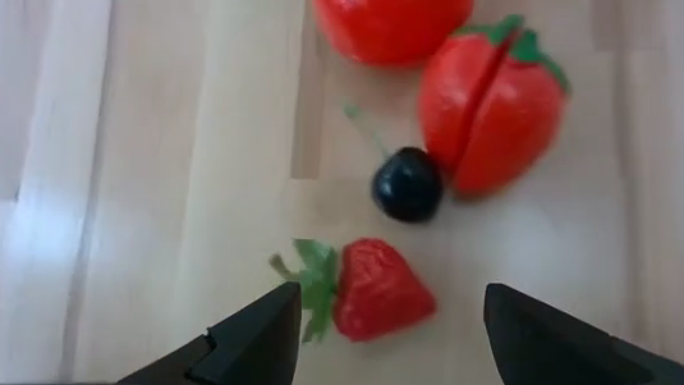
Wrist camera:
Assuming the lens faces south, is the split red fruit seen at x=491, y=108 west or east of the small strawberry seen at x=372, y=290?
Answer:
West
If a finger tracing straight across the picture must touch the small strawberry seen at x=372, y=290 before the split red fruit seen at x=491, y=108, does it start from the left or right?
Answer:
Left
